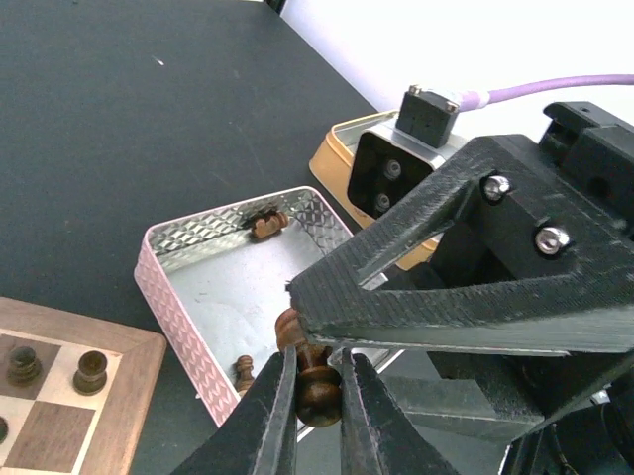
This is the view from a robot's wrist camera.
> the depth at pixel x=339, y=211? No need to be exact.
The camera is 45 centimetres from pixel x=339, y=211.
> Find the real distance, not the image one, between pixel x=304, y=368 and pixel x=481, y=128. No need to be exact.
It's about 61 centimetres.
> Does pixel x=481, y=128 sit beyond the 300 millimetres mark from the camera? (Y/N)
Y
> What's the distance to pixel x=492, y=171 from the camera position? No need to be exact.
11 centimetres.
